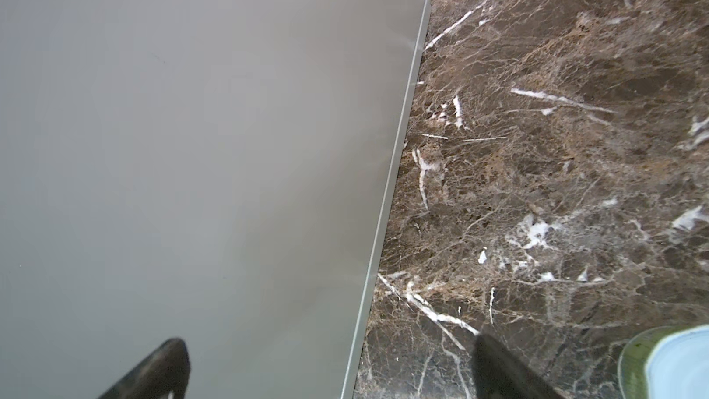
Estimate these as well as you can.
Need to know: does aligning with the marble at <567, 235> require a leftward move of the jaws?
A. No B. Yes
A
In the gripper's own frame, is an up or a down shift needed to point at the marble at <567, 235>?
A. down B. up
A
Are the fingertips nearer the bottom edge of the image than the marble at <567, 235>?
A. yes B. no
A
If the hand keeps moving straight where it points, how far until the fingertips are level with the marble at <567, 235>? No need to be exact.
5 in.
